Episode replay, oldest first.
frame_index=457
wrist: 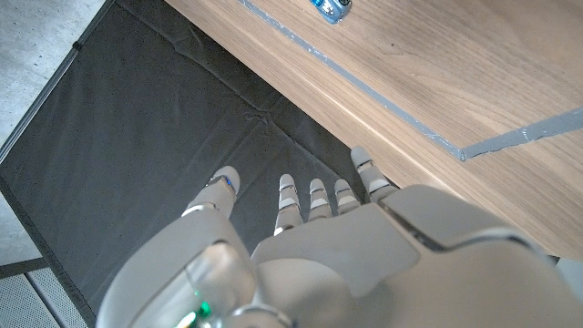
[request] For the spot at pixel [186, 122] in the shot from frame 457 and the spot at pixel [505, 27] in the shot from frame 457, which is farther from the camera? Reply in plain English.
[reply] I think the spot at pixel [186, 122] in the shot from frame 457.
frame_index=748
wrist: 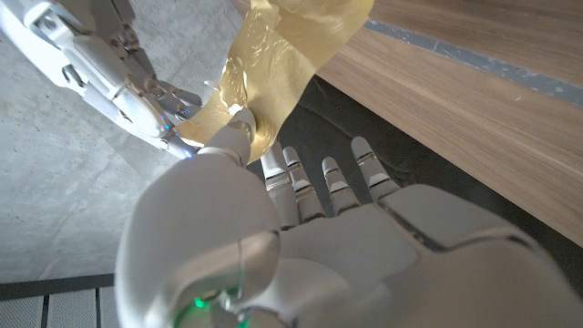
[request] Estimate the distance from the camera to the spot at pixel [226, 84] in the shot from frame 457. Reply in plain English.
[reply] 26.6 in.
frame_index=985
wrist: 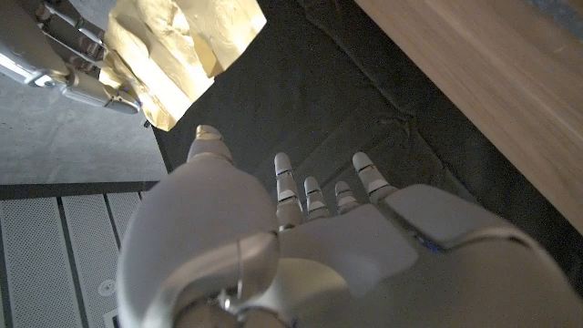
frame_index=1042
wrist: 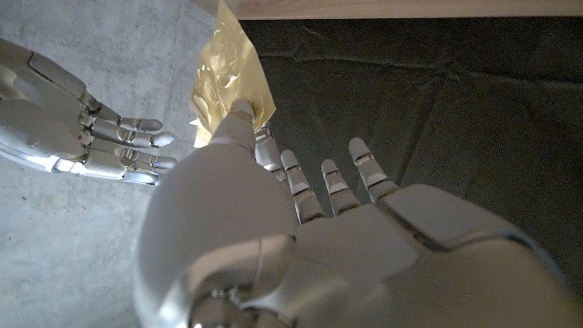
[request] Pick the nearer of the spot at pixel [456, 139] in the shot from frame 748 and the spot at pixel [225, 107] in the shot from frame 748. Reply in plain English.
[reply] It's the spot at pixel [225, 107] in the shot from frame 748.
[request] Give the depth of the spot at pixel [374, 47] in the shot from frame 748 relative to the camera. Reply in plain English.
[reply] I'd say 13.4 in.
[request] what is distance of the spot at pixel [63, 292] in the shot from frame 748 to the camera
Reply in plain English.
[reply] That's 41.8 in.
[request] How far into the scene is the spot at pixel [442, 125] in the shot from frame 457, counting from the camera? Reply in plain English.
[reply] Somewhere near 10.4 in.
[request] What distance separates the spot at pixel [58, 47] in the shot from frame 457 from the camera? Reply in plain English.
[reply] Roughly 32.2 in from the viewpoint.
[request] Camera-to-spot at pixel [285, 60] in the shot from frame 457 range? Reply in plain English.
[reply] Around 17.1 in.
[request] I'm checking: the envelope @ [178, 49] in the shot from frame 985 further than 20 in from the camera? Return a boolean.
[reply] false
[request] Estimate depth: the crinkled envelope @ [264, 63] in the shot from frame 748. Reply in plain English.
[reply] About 5.0 in from the camera.
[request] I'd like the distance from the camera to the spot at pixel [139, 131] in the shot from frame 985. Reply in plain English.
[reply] It's roughly 44.9 in from the lens.
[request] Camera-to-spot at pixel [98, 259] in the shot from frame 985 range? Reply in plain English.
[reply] Roughly 43.5 in.
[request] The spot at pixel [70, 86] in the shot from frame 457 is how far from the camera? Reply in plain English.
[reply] Depth: 30.6 in.
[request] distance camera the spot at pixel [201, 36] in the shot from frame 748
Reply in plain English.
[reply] The camera is 32.3 in from the spot at pixel [201, 36] in the shot from frame 748.
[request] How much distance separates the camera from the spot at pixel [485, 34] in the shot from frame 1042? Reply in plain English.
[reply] 14.9 in from the camera.
